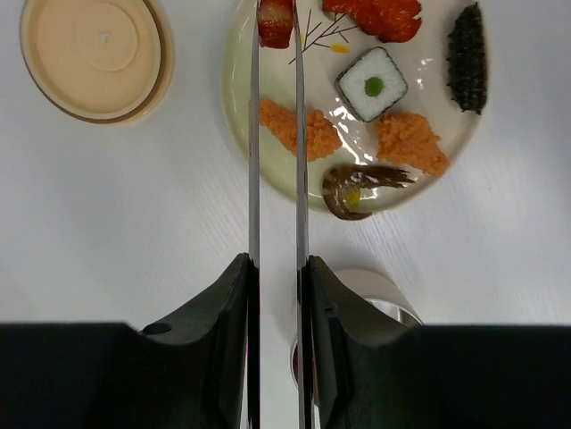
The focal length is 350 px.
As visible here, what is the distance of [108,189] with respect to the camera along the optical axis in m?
0.306

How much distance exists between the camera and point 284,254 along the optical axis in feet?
1.054

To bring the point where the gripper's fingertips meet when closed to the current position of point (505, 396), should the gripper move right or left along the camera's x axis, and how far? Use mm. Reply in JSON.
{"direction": "right", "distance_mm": 21}

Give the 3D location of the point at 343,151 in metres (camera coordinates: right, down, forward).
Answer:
(0.046, -0.055, 0.288)

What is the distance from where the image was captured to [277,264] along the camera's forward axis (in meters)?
0.324

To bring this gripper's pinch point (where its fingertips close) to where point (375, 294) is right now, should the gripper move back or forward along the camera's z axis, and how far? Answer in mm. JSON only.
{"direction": "forward", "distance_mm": 124}

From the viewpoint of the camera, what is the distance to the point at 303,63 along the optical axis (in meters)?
0.270

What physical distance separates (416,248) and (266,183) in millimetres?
150

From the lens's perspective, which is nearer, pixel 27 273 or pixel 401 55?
pixel 401 55

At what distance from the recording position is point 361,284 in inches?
11.38

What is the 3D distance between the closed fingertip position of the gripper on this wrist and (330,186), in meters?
0.151

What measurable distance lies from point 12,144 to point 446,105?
0.365 m

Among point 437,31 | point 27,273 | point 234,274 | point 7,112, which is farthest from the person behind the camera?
point 27,273

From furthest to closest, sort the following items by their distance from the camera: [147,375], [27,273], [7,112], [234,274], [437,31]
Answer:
1. [27,273]
2. [7,112]
3. [437,31]
4. [234,274]
5. [147,375]

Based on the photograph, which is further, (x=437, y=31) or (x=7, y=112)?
(x=7, y=112)

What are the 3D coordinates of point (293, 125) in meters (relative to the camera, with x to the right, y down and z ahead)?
(0.005, -0.068, 0.258)

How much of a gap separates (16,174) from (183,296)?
0.595 feet

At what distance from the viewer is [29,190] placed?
306 millimetres

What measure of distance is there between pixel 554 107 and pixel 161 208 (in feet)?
1.130

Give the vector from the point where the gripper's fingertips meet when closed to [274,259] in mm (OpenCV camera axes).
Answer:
(-10, 19, 174)

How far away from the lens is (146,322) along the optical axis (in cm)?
34.2

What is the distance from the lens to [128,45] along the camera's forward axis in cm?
26.3

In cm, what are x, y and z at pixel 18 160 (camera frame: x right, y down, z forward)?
(-23.4, -5.0, 29.9)

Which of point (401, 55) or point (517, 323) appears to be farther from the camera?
point (517, 323)

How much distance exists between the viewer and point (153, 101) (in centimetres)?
27.9

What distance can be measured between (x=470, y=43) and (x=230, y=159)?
20.0cm

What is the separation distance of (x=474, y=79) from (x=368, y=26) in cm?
8.6
